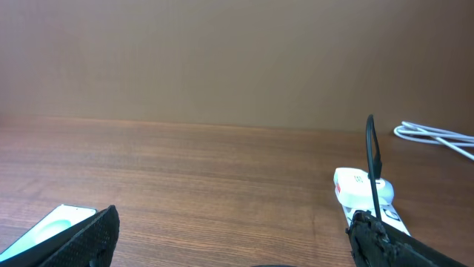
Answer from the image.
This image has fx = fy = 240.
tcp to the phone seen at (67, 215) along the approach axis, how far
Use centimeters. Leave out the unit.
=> 18.8
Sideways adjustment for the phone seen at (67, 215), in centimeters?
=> left by 24.2
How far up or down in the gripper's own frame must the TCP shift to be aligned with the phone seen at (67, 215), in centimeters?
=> down by 17.8
